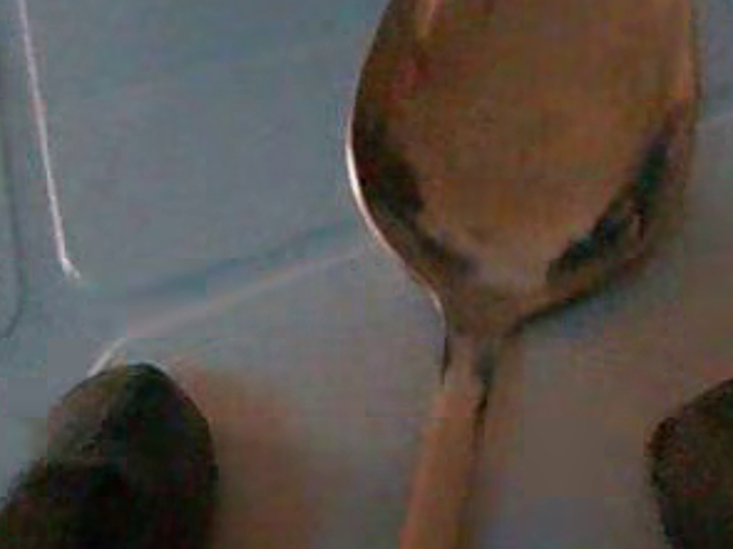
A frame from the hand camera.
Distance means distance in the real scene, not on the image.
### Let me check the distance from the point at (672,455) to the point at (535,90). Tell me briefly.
Looks like 4.9 cm.

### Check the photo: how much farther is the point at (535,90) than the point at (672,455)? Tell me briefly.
About 2.6 cm further away.

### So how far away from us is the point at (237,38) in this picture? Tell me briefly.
Roughly 14.9 cm.

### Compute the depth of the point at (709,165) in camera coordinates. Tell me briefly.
The depth is 13.3 cm.

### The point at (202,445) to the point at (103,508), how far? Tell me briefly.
Estimated: 2.9 cm.

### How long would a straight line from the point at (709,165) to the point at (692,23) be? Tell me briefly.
Somewhere around 2.0 cm.

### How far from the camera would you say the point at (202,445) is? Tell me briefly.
I'd say 10.1 cm.

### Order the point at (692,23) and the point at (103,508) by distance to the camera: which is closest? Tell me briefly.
The point at (103,508) is closer.

